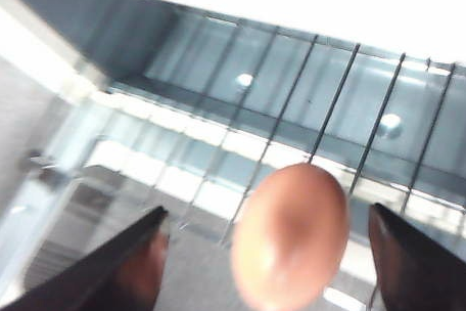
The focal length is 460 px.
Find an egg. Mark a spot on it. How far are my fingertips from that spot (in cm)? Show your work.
Where the fingertips would meet: pixel (271, 219), depth ≈ 12.3 cm
Egg: pixel (289, 237), depth ≈ 16.0 cm
Forward = object depth - fingertip depth = 16.0 - 12.3 = 3.7 cm
Right of the fingertips ≈ 0.7 cm
Down from the fingertips ≈ 1.5 cm
Total distance = sqrt(forward^2 + right^2 + down^2) = sqrt(3.7^2 + 0.7^2 + 1.5^2) = 4.1 cm
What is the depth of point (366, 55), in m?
0.292
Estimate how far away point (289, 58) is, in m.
0.307
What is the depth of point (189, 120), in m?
0.289
